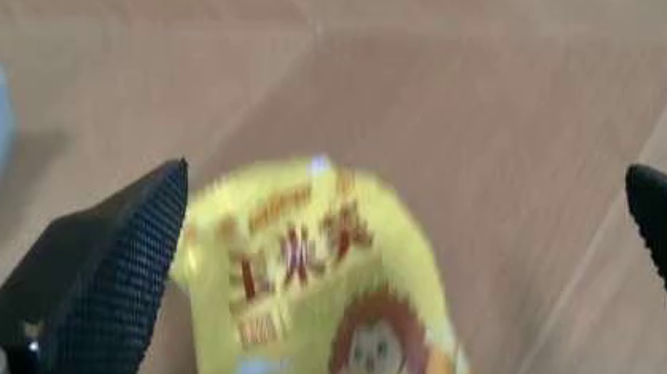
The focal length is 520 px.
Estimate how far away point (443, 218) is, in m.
0.226
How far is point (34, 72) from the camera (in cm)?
23.7
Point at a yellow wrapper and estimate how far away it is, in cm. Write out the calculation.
Pixel: (333, 355)
Endpoints: (196, 362), (449, 313)
Size in pixels = sqrt((449 - 196)^2 + (362 - 313)^2) = 258 px
Physical size ≈ 10.0 cm
Distance from the camera = focal length * physical size / size in pixels = 520 * 10.0 / 258 = 20.2 cm
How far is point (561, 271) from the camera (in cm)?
22.1
